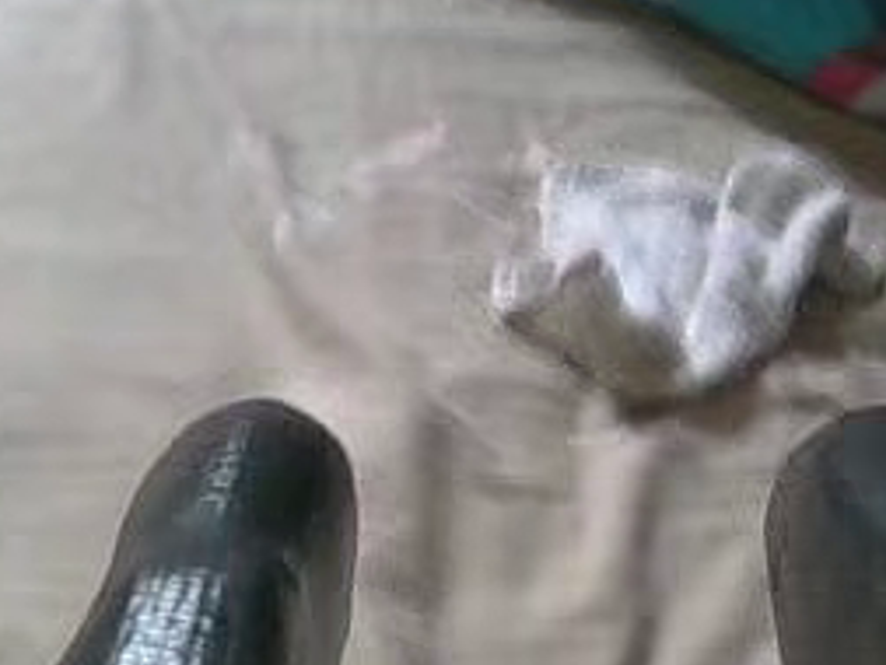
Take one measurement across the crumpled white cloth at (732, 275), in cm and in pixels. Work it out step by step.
Physical size ≈ 19.2 cm
Endpoints: (490, 287), (882, 268)
Size in the image = √((882 − 490)² + (287 − 268)²) = 392 px
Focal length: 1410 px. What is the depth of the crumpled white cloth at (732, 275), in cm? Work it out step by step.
Depth = focal length × physical size / size in the image = 1410 × 19.2 / 392 = 69.1 cm
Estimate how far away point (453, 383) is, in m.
0.60
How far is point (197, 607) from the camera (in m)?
0.07
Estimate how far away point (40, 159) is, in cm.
67.5
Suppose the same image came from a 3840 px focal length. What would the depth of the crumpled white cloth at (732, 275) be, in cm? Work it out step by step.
Depth = focal length × physical size / size in the image = 3840 × 19.2 / 392 = 188.1 cm
